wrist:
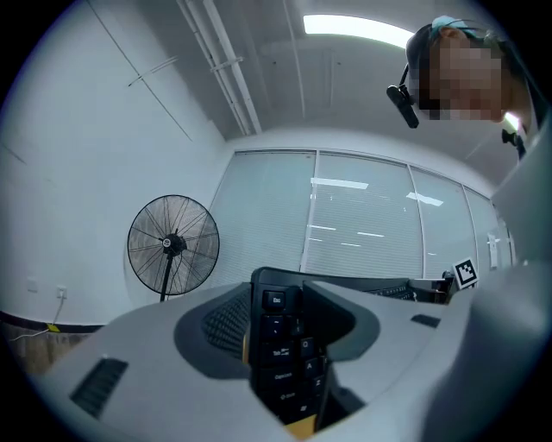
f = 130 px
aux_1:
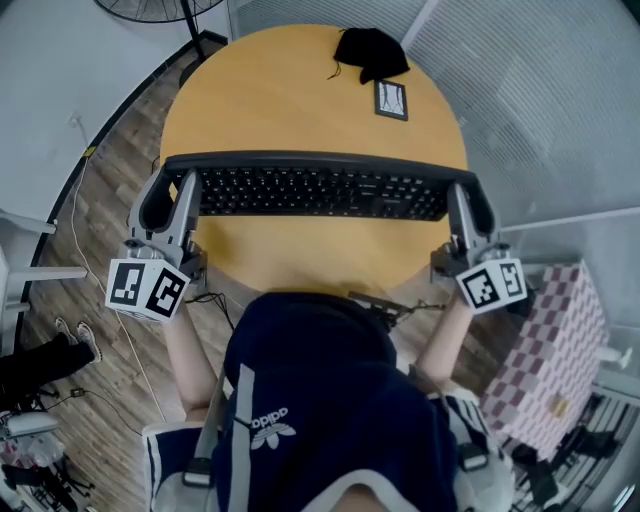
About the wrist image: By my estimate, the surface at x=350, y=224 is 1.0 m from the camera.
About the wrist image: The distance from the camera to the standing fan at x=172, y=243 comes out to 0.8 m.
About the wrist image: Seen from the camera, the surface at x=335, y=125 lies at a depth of 1.4 m.
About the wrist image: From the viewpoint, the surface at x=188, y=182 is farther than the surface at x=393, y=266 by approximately 0.4 m.
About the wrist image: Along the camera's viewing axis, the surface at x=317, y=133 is 1.4 m out.
